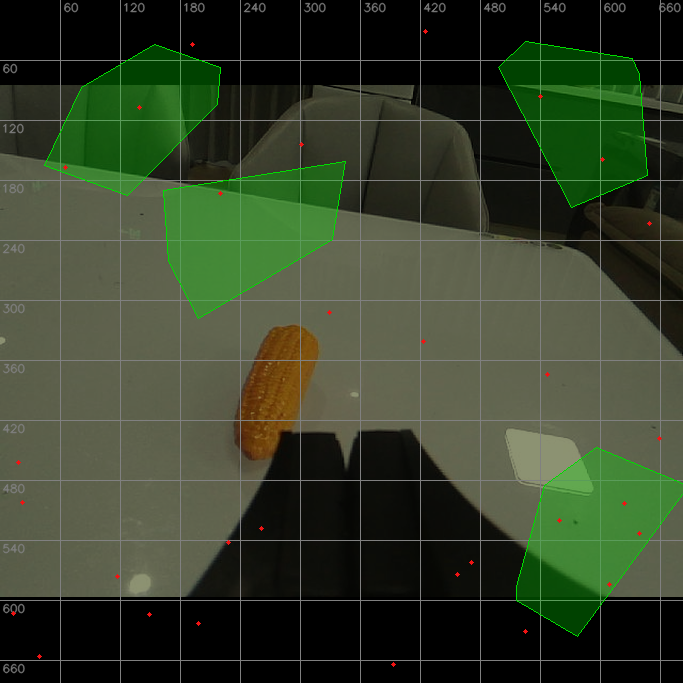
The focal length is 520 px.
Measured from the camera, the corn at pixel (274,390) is 14.1 inches away.
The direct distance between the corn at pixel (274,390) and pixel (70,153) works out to 41.0 inches.
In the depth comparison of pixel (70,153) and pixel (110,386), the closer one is pixel (110,386).
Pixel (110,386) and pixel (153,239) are 12.2 inches apart.
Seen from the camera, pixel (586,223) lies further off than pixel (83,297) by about 48.6 inches.
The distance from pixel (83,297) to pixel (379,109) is 28.9 inches.
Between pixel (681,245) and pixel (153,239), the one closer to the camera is pixel (153,239).
